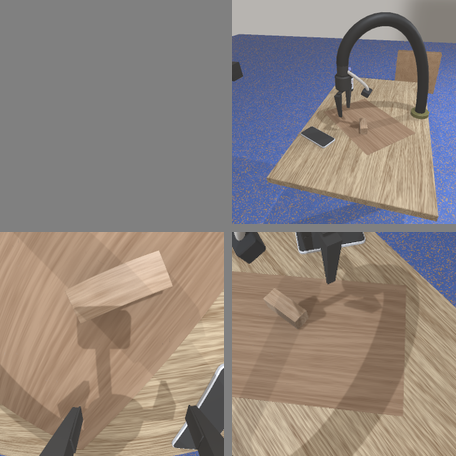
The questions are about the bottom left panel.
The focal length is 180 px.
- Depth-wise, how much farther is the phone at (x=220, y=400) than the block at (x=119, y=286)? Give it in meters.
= 0.065
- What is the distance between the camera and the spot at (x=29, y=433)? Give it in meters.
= 0.263
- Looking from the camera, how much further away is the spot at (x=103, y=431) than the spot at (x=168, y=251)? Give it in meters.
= 0.087
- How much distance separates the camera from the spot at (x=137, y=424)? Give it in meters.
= 0.238
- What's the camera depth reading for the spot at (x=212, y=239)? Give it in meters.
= 0.150
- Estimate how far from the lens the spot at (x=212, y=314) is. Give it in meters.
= 0.179
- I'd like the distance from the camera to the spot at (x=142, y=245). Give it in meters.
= 0.160
